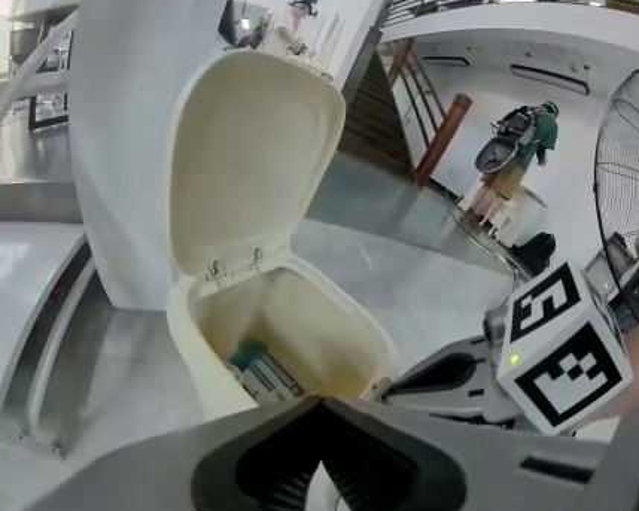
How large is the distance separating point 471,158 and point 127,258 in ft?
14.415

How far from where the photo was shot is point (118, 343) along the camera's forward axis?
0.452 m

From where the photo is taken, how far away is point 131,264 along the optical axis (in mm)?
470

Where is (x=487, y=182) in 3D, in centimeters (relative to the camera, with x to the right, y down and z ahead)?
(176.1, -82.0, 203.8)

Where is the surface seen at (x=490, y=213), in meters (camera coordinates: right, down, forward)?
(2.072, -0.564, 2.366)

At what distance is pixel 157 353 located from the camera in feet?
1.576

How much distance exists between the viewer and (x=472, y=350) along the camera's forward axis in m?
0.168

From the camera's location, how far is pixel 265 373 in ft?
1.494

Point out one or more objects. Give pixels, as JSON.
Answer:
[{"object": "white pillar", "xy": [145, 93]}, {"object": "lid", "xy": [253, 160]}]

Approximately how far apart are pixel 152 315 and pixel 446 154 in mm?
4665

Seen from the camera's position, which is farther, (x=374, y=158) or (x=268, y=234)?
(x=374, y=158)

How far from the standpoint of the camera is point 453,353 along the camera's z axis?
0.183m

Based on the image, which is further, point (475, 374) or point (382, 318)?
point (382, 318)

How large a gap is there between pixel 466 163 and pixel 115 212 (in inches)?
172.67

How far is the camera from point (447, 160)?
12.049 ft

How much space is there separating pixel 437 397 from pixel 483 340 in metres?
0.070

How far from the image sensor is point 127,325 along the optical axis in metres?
0.500

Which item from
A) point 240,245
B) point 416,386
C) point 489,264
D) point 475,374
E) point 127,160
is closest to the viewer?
point 475,374
